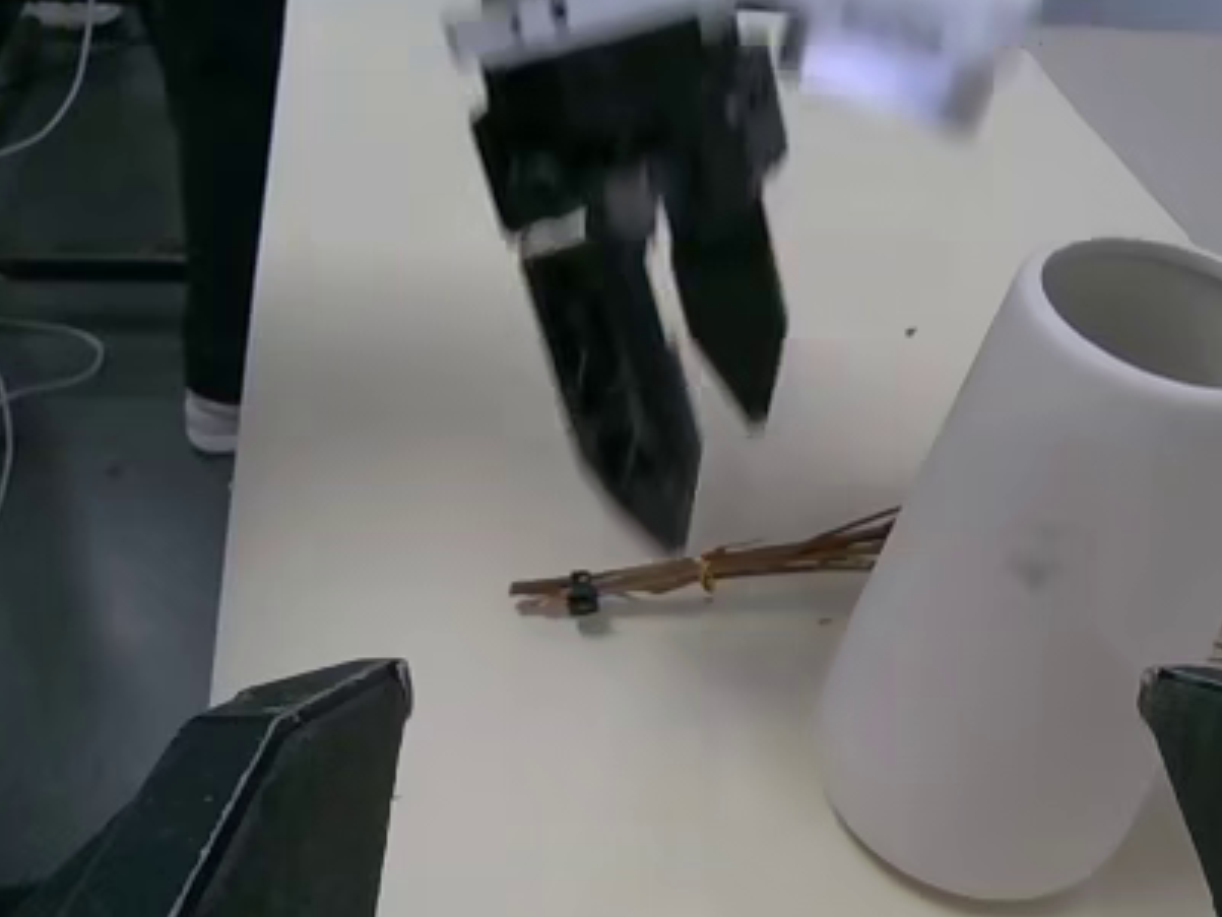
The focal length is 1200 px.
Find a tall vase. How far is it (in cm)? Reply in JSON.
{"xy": [1104, 473], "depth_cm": 21.4}
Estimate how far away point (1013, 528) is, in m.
0.229
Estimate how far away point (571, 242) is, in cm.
25.1
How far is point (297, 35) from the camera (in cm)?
58.7
